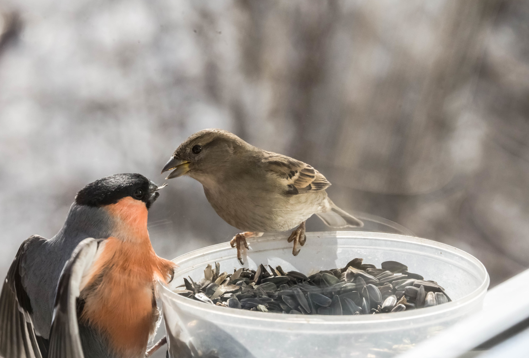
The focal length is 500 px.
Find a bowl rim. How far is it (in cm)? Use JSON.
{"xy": [335, 318], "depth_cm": 19.5}
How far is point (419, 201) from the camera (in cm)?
21.3
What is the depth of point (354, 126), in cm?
21.0
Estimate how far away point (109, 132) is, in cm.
26.9
